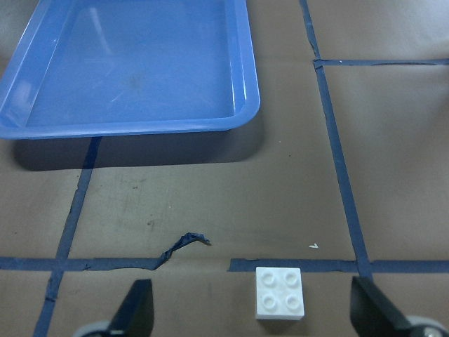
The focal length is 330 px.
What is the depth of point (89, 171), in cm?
30.7
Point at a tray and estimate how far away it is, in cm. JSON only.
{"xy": [99, 67], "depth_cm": 39.0}
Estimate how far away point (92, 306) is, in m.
0.241
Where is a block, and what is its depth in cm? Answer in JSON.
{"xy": [279, 301], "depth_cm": 22.2}
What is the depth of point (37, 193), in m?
0.295
